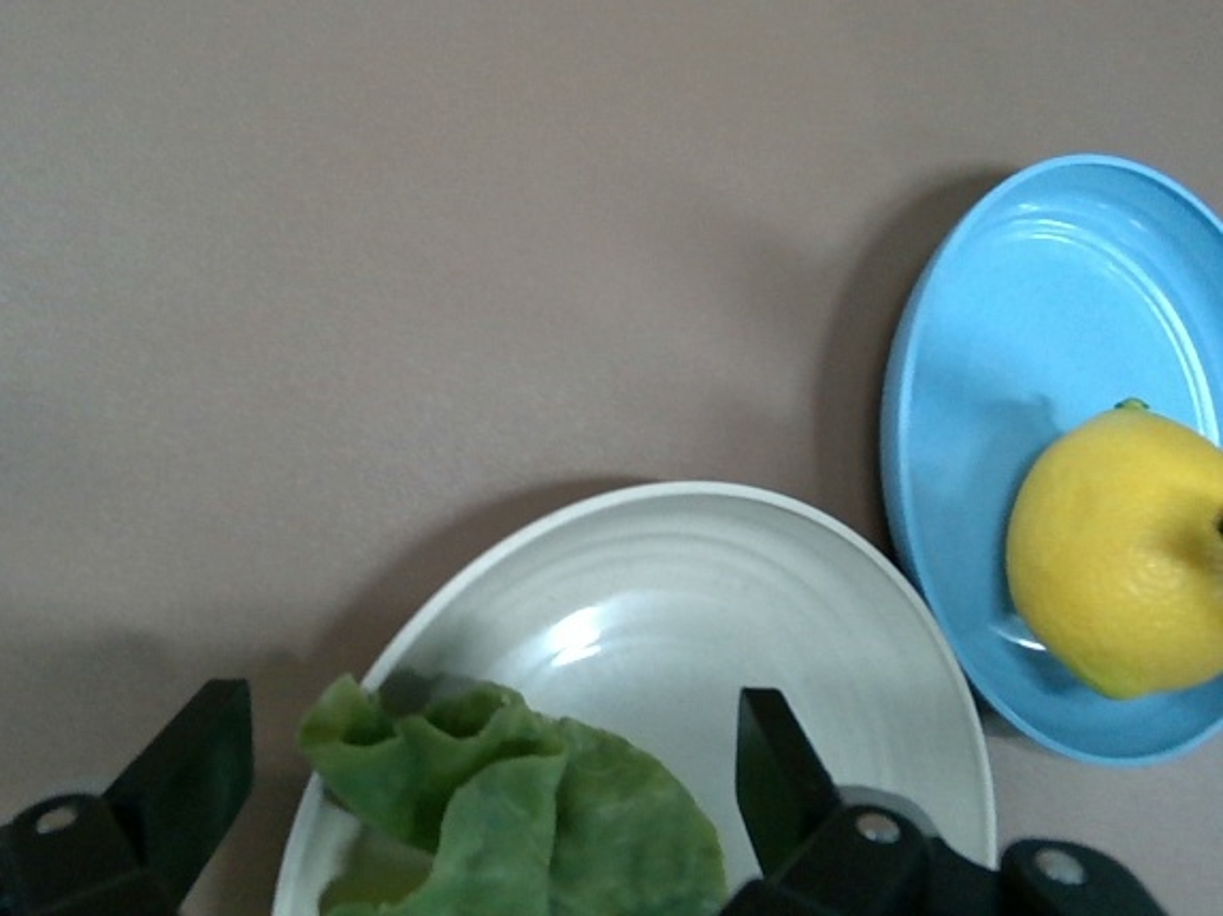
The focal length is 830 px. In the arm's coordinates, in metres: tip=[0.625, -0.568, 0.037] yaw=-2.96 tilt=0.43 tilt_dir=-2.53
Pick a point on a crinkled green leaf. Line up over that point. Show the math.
Crinkled green leaf: pixel (510, 808)
Spot straight below the gripper: (470, 705)
Error right in the picture: about 0.006 m
Error up in the picture: about -0.019 m
Picture right, in the arm's axes = (cos(yaw), sin(yaw)) = (cos(-2.96), sin(-2.96)) = (-0.984, -0.181)
Picture up, in the arm's axes = (-sin(yaw), cos(yaw)) = (0.181, -0.984)
Move = error right * picture right + error up * picture up = 0.006 * (-0.984, -0.181) + (-0.019) * (0.181, -0.984) = (-0.009, 0.018) m
Target = tip + move = (0.625, -0.568) + (-0.009, 0.018) = (0.616, -0.550) m
Length of the move = sqrt((-0.009)^2 + 0.018^2) = 0.02012 m
Lined up already (within 0.02 m)? 0.02012 >= 0.02, so no
